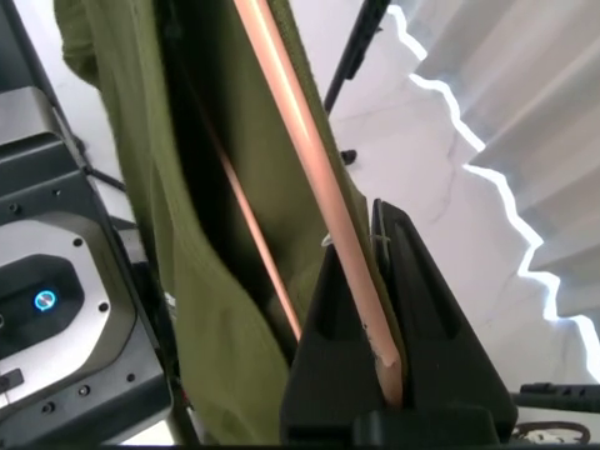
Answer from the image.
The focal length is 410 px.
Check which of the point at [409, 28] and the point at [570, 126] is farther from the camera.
the point at [409, 28]
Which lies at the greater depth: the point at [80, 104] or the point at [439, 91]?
the point at [439, 91]
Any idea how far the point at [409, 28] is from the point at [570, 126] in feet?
~2.5 feet
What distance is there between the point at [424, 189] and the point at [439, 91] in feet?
~1.4 feet
